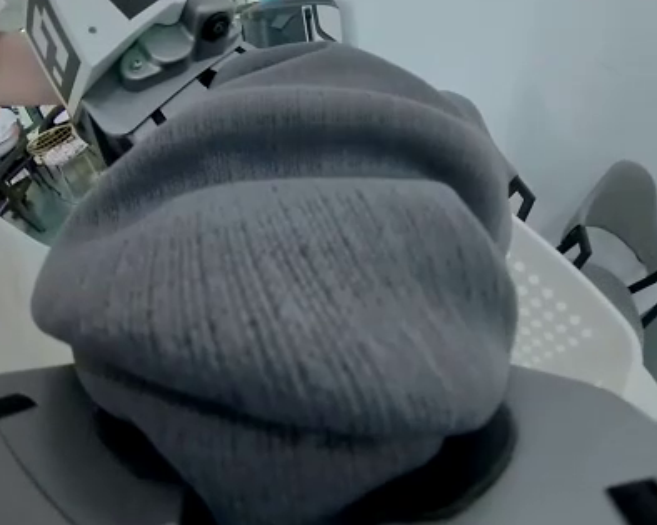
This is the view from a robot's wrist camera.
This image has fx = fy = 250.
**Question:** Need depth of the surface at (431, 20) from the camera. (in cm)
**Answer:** 93.7 cm.

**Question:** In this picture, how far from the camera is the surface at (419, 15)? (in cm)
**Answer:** 96.5 cm.

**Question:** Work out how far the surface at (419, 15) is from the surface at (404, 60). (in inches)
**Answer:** 11.9 in.

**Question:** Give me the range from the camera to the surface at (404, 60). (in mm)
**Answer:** 1246 mm.

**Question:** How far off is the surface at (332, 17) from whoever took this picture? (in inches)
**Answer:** 49.6 in.

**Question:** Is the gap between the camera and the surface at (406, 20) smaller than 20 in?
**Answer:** Nope.

